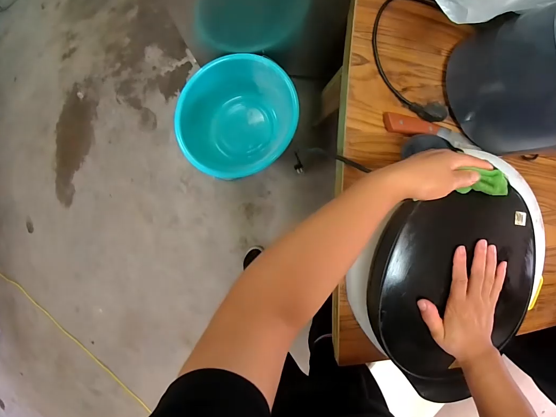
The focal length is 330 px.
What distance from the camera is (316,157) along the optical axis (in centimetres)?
120.0

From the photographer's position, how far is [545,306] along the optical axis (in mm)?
542

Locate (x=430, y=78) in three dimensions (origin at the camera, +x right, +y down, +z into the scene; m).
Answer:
(0.248, -0.236, 0.499)

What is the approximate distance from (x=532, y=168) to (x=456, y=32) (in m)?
0.324

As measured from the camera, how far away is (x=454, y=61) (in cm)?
47.1

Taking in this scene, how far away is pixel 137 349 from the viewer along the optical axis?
1402 mm

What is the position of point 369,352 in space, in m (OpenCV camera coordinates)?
(0.149, 0.249, 0.513)

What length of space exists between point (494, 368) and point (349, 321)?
10.06 inches

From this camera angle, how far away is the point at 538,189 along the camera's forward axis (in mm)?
525

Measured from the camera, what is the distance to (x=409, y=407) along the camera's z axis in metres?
0.955

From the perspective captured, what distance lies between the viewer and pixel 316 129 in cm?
119.8

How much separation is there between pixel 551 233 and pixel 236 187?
1007 mm

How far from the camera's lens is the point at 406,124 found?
0.482 m

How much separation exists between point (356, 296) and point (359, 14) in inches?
18.70

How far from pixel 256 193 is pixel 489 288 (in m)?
0.951

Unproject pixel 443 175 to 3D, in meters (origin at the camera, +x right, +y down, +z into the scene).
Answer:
(0.182, -0.041, 0.332)

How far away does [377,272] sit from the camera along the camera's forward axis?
40.2cm

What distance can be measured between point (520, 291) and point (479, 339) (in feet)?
0.870
